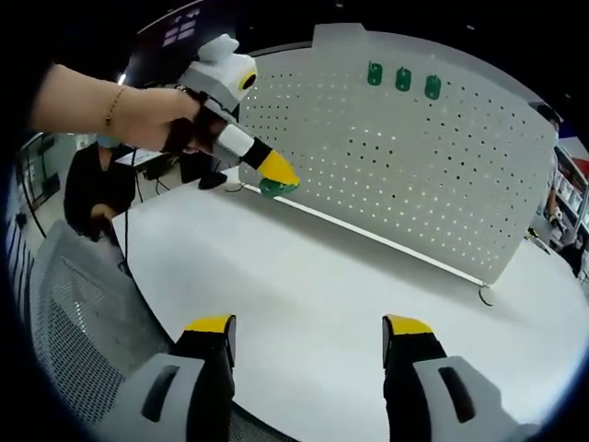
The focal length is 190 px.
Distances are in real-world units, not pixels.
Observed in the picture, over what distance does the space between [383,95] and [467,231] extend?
0.284 metres

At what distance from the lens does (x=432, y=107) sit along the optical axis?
0.726 ft

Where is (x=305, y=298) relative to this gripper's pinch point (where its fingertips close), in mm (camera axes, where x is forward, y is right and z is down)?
(124, -12, 43)

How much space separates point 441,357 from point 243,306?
0.758 ft

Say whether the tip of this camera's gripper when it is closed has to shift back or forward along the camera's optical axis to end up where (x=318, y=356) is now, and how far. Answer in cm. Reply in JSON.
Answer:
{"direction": "forward", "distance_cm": 5.5}

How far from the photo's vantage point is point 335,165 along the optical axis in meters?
0.368

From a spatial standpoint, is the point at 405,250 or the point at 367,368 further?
the point at 405,250

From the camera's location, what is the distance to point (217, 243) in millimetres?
327

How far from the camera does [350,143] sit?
332mm

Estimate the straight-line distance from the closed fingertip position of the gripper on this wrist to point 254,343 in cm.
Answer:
12.1

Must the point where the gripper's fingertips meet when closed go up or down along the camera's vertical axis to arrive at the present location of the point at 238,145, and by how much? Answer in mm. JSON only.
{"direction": "up", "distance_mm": 129}

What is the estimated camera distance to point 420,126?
24.9 centimetres

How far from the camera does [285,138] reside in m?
0.403

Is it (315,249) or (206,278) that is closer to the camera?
(206,278)

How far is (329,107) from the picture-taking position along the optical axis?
318 millimetres

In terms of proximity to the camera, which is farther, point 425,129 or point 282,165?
point 425,129

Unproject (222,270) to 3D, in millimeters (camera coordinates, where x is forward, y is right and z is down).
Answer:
(276, -129, 68)

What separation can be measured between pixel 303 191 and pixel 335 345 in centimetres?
33.0

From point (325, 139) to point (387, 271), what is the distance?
272 millimetres

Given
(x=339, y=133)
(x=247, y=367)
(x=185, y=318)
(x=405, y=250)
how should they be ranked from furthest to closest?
(x=405, y=250) → (x=339, y=133) → (x=185, y=318) → (x=247, y=367)

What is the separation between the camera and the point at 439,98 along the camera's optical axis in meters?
0.205

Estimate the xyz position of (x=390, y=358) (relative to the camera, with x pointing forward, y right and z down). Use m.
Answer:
(0.069, 0.039, 0.061)

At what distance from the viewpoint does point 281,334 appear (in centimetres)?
20.2

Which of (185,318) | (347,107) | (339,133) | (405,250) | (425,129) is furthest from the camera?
(405,250)

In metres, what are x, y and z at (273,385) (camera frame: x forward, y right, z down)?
(0.148, -0.033, 0.163)

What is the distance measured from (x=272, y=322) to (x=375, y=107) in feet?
1.197

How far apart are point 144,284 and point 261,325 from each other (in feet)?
0.664
